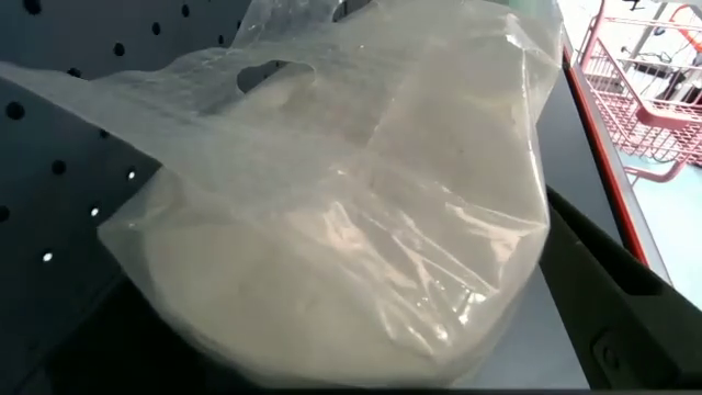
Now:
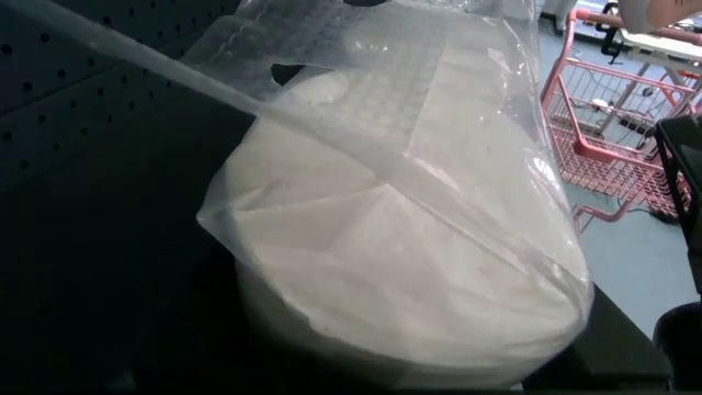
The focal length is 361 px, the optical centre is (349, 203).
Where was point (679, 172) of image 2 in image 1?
out of view
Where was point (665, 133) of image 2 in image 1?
out of view
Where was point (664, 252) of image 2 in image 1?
out of view
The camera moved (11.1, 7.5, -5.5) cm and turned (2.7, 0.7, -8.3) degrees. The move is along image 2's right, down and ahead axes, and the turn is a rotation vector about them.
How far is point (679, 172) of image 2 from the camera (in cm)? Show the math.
In image 1: out of view, so can't triangulate
Depth ≈ 48.6 cm
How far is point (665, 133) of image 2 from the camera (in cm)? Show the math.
In image 1: out of view, so can't triangulate
Depth ≈ 52.1 cm
